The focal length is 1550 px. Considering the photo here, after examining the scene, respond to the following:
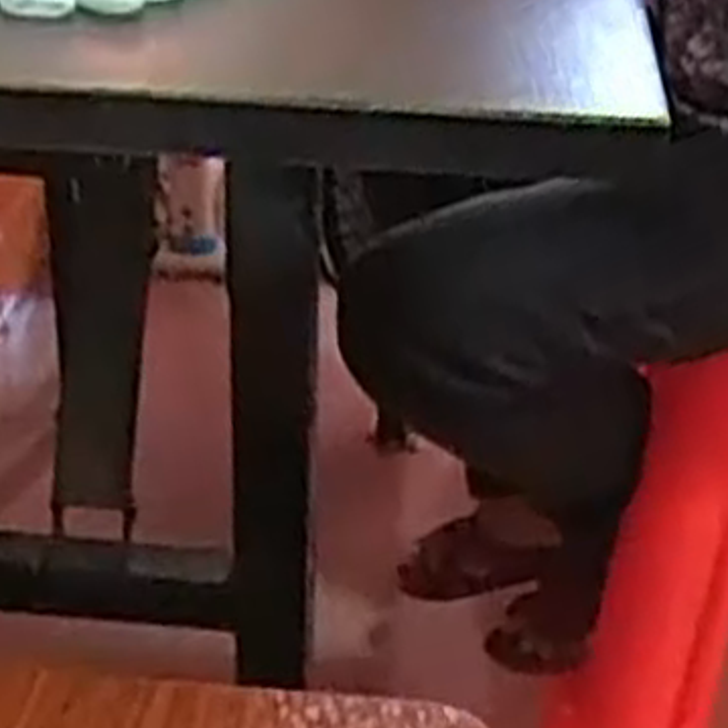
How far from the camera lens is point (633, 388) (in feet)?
2.873

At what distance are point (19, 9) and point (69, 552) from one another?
0.835 feet

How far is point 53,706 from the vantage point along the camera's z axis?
1.675 ft

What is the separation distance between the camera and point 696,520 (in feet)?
3.120

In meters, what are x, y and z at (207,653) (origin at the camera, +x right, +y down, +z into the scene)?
(-0.065, 0.120, 0.634)

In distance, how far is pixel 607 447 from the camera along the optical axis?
947 mm

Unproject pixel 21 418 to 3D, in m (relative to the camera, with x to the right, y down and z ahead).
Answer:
(-0.357, 0.058, 1.613)

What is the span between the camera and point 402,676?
133.5 centimetres

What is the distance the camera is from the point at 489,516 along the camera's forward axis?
1.214m

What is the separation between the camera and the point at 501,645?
3.779ft

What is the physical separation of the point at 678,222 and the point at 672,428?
0.149m

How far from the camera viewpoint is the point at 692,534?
95.7 cm

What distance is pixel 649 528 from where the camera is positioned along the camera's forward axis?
3.274 feet

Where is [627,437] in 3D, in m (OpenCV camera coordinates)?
(0.159, 0.044, 0.936)
